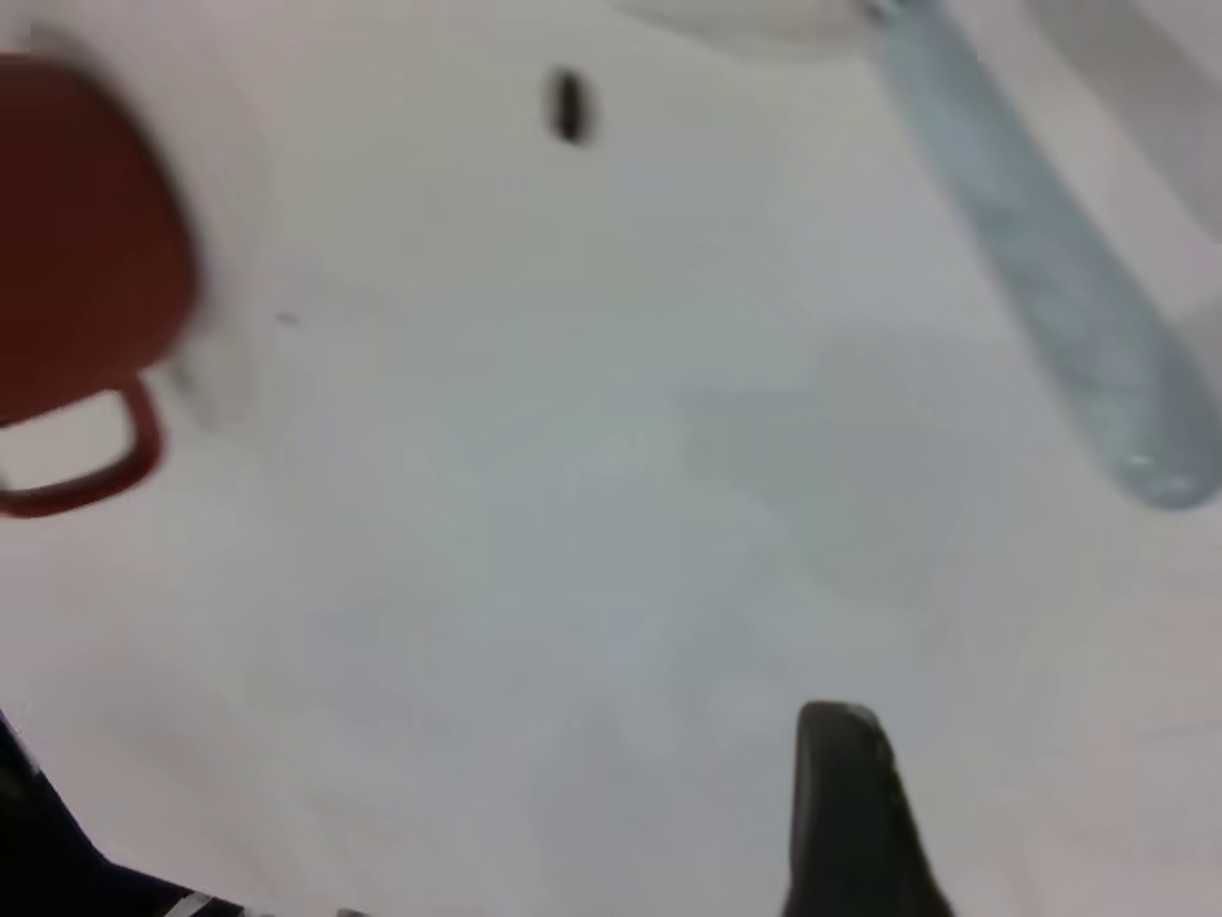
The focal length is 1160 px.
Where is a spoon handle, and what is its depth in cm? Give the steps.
Location: (1051, 249)
Opposite edges: (997, 275), (1090, 221)
Span in the image = √((1090 - 997)² + (275 - 221)²) = 108 px
Real span ≈ 1.6 cm
Distance from the camera = focal length · real span / span in the image = 1160 · 1.6 / 108 = 17.2 cm
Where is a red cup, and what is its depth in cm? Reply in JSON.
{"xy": [75, 249], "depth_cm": 29.3}
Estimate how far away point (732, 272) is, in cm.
21.0
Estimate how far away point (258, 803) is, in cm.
56.4
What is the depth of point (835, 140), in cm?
18.3
